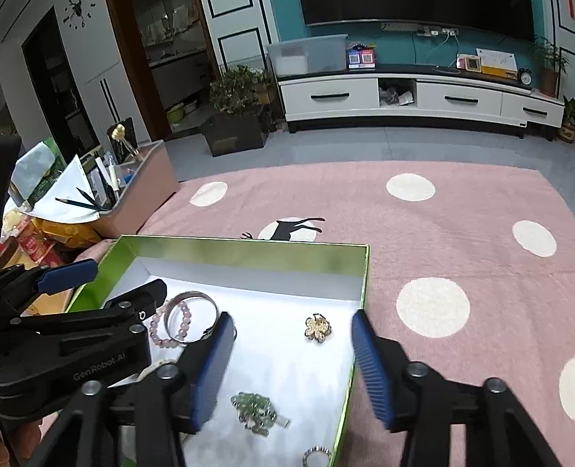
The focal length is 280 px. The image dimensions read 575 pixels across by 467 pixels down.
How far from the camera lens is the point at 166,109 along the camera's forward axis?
2.714 m

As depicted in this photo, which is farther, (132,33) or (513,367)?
(132,33)

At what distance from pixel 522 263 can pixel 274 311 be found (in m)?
0.284

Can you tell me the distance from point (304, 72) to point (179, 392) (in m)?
1.776

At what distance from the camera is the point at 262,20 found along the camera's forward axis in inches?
59.57

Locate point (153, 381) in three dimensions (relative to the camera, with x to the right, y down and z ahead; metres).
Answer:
(-0.039, 0.042, 0.065)

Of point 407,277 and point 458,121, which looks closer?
point 407,277

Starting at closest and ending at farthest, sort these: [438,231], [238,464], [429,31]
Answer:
[238,464]
[438,231]
[429,31]

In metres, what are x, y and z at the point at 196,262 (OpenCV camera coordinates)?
(-0.094, 0.030, 0.277)

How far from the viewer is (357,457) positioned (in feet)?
0.480

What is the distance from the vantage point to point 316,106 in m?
1.611

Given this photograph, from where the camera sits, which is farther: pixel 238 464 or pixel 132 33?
pixel 132 33

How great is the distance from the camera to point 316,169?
44.5 centimetres

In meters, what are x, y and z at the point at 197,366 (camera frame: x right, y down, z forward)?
(-0.029, 0.041, 0.077)

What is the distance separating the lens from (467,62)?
4.327 ft

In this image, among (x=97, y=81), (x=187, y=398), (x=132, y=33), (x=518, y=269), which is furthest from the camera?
(x=97, y=81)

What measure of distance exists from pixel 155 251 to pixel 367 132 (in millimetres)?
1614

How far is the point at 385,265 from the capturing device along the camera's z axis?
0.278 metres

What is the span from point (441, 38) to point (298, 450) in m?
2.148

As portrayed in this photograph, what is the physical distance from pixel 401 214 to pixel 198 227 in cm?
28.4

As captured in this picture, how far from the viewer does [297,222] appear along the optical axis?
36.1 cm

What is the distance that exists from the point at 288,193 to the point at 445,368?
1.032ft

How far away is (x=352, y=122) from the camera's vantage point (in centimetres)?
168.6
